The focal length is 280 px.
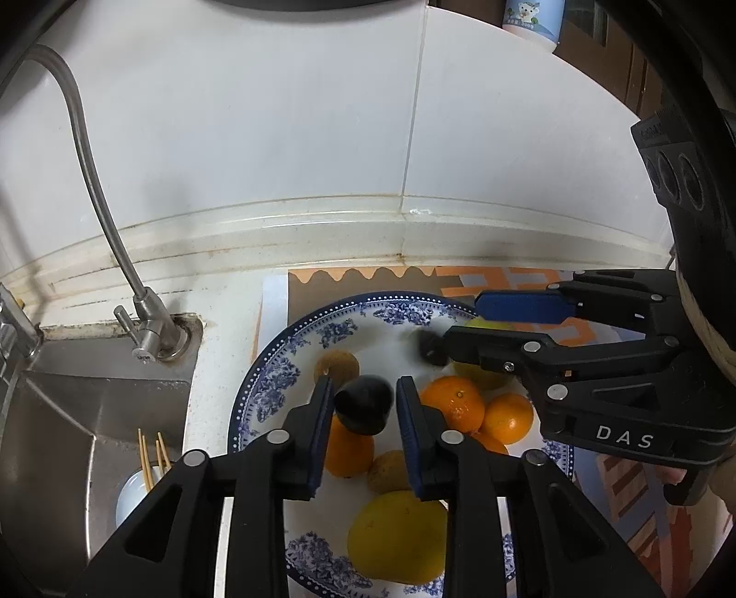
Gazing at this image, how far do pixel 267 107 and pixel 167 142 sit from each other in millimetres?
93

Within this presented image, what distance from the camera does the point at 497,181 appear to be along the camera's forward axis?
242 mm

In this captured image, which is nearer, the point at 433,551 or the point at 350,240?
the point at 433,551

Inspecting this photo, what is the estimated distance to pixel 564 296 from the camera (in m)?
0.123

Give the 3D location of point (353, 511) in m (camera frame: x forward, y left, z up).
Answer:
(0.122, 0.006, -0.105)

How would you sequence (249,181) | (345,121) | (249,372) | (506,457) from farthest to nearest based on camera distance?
1. (249,181)
2. (345,121)
3. (249,372)
4. (506,457)

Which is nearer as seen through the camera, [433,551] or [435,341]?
[433,551]

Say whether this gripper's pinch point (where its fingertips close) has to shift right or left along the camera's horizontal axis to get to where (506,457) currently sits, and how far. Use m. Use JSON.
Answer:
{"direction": "right", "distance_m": 0.043}

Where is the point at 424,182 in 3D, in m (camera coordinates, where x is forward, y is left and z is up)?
(0.238, -0.055, 0.120)

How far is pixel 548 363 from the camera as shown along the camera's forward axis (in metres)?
0.082

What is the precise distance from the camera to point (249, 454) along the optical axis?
0.218ft

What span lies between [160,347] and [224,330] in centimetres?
5.7

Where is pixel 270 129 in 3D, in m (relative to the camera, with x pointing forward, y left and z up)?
(0.181, 0.075, 0.144)

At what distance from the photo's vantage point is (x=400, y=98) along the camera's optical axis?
0.177 metres

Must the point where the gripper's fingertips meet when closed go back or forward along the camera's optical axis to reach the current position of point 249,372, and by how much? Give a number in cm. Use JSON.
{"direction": "forward", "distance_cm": 3.4}

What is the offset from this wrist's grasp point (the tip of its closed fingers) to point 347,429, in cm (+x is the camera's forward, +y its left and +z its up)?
(0.1, 0.8, -2.4)

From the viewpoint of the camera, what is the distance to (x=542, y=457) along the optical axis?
62 mm

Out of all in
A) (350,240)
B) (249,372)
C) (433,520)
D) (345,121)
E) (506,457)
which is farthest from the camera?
(350,240)

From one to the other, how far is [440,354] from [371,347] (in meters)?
0.050

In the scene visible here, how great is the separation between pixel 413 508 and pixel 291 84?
0.884 feet

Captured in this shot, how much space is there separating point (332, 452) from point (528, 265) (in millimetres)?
292

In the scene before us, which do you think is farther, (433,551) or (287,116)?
(287,116)

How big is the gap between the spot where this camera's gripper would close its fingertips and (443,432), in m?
0.056

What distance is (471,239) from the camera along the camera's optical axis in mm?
275

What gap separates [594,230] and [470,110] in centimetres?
26.8

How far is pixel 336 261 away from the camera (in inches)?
10.16

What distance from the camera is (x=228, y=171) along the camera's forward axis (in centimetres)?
19.9
